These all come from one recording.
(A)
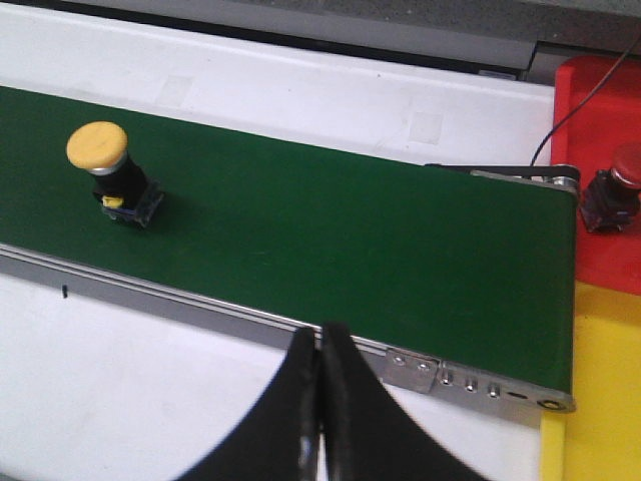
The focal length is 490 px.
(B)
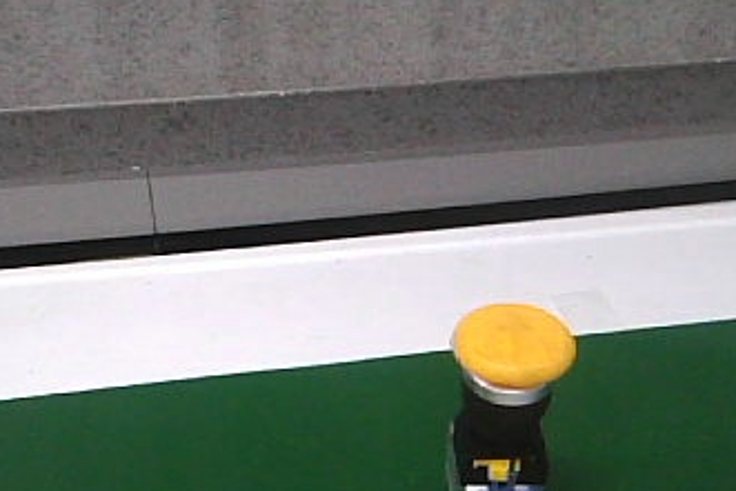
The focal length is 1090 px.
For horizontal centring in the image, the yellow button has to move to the left.
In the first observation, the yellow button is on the left.
